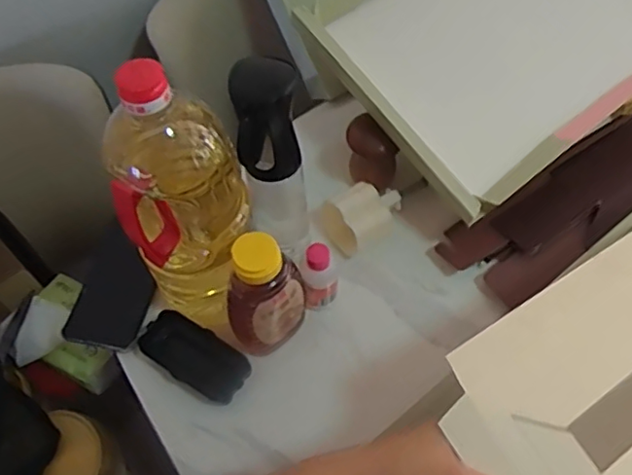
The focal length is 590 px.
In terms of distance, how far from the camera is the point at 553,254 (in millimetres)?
611

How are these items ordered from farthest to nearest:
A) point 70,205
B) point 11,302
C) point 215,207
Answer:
point 70,205
point 11,302
point 215,207

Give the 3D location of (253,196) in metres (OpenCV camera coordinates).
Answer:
(-0.062, -0.041, 0.584)

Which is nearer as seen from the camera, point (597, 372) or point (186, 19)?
point (597, 372)

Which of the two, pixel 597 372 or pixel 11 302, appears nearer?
pixel 597 372

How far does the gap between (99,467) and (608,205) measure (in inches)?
24.31

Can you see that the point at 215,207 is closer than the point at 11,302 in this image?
Yes

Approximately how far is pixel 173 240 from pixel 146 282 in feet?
0.406

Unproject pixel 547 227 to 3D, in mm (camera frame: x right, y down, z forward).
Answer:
(243, -11, 622)

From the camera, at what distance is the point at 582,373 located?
0.421m

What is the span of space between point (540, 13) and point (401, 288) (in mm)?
390

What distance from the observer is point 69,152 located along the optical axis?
0.803 metres

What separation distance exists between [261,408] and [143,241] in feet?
0.651

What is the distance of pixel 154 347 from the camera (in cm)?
59.5

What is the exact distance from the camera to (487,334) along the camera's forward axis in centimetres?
42.7

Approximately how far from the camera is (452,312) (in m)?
0.619

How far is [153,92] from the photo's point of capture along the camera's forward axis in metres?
0.407

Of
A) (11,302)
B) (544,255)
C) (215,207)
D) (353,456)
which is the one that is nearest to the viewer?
(353,456)

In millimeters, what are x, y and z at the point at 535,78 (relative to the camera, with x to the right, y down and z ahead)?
(275, -199, 744)

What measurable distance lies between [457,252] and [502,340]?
21.6 centimetres

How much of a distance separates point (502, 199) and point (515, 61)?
0.788ft

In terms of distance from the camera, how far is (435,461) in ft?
1.240

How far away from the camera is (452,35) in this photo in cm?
74.0
